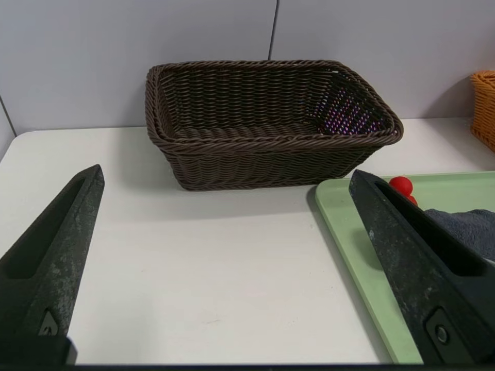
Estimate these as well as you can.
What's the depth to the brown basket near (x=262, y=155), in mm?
371 millimetres
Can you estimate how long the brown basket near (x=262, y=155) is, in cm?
29.3 centimetres
